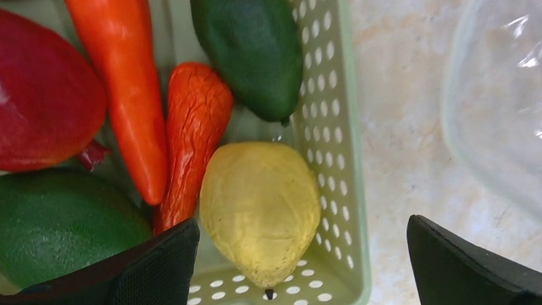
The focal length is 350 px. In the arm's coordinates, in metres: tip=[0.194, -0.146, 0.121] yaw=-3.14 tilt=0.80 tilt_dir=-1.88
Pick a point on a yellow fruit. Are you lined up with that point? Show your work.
Yellow fruit: at (260, 206)
Going straight down, the gripper lands at: (283, 208)
Gap right in the picture ≈ -0.013 m
Gap up in the picture ≈ 0.001 m
Picture right, in the arm's axes = (cos(yaw), sin(yaw)) = (cos(-3.14), sin(-3.14)) = (-1.000, -0.002)
Picture up, in the arm's axes = (-sin(yaw), cos(yaw)) = (0.002, -1.000)
Move = gap right × picture right + gap up × picture up = -0.013 × (-1.000, -0.002) + 0.001 × (0.002, -1.000) = (0.013, -0.001) m
New position = tip + move = (0.194, -0.146) + (0.013, -0.001) = (0.207, -0.147) m
Distance to move = √(0.013² + (-0.001)²) = 0.013 m
Lined up (within 0.02 m)? 0.013 < 0.02, so yes
